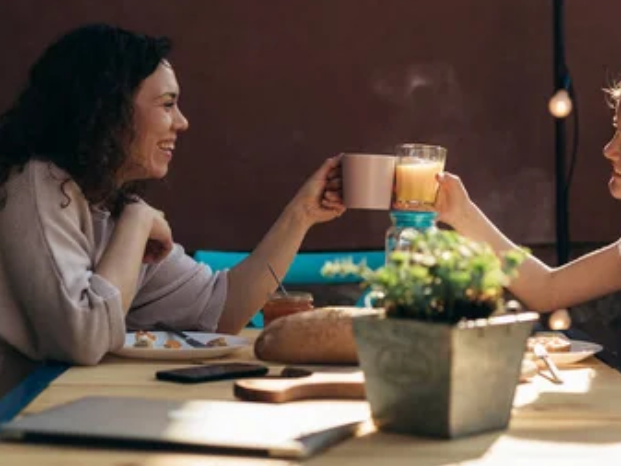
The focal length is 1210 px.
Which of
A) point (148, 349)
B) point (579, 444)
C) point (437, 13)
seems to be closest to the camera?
point (579, 444)

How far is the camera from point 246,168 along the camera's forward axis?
4.35 meters

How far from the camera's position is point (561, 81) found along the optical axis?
4152 millimetres

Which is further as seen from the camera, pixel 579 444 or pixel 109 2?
pixel 109 2

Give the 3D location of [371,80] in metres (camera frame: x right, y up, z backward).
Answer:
(0.22, 0.55, -4.35)

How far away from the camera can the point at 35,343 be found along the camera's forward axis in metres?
2.24

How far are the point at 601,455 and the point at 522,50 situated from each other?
320 cm

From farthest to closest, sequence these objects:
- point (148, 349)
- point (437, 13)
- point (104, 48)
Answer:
point (437, 13) → point (104, 48) → point (148, 349)

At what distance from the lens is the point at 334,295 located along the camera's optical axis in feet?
14.3

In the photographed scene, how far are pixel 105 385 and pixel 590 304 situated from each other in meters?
2.83

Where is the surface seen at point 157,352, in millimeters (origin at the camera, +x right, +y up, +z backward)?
(-271, -213, -2156)

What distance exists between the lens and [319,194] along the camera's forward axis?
109 inches

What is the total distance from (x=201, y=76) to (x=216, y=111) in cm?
14

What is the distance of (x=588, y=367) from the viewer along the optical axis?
206 cm

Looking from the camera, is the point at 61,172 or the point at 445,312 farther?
the point at 61,172

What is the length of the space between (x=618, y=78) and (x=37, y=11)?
2083 mm

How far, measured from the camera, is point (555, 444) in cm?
134

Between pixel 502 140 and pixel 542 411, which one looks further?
pixel 502 140

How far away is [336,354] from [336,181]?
825 millimetres

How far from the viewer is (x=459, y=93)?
433cm

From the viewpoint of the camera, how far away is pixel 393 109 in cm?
433

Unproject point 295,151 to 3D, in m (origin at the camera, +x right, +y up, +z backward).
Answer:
(-0.05, 0.29, -4.34)

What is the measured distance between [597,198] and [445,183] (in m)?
1.61
